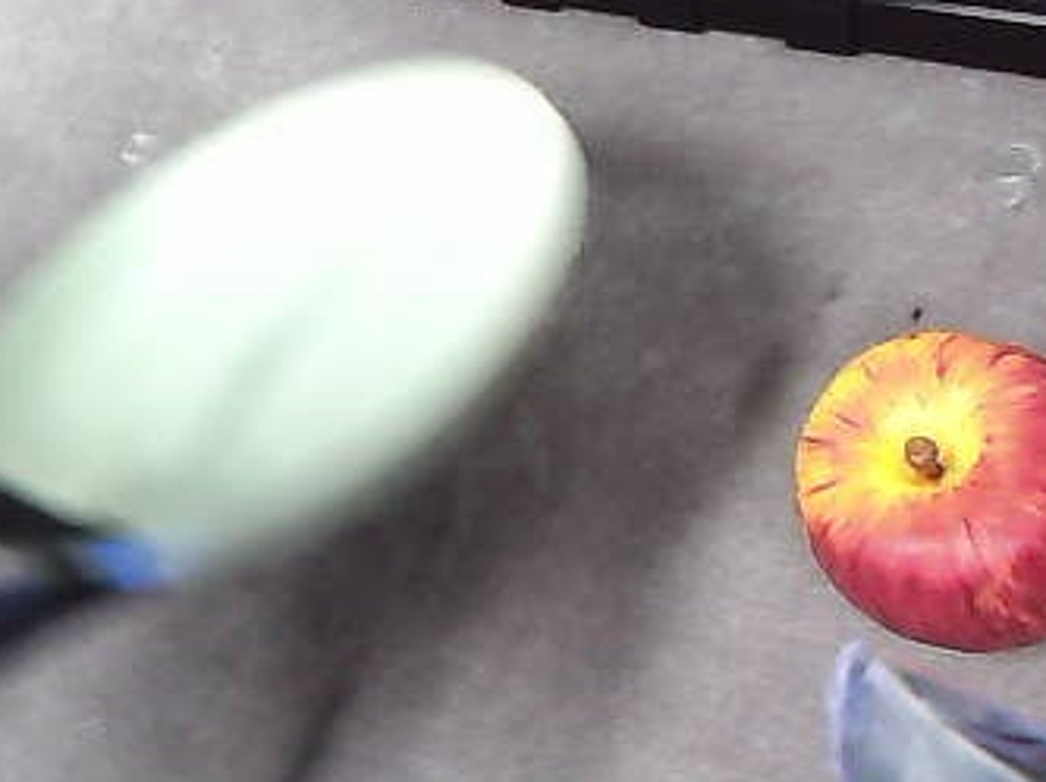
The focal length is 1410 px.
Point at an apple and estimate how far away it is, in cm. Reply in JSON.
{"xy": [959, 491], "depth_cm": 30.9}
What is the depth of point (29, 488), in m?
0.40
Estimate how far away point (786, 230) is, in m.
0.43
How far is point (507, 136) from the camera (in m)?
0.39
